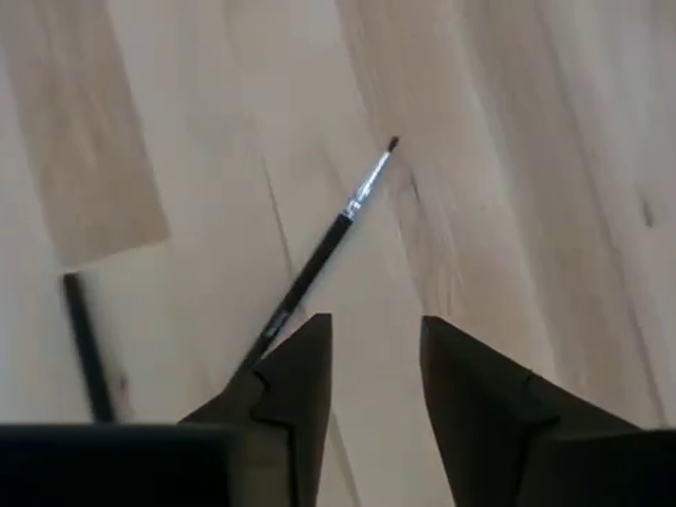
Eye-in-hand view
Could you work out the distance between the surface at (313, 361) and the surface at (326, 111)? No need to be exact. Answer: 13 centimetres.
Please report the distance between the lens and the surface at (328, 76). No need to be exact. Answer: 18 centimetres.
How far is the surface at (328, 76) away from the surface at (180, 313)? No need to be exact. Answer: 11 centimetres.
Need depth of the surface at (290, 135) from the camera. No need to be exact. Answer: 18 centimetres.
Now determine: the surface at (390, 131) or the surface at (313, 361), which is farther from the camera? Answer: The surface at (390, 131).
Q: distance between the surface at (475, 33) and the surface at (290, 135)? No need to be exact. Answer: 8 centimetres.
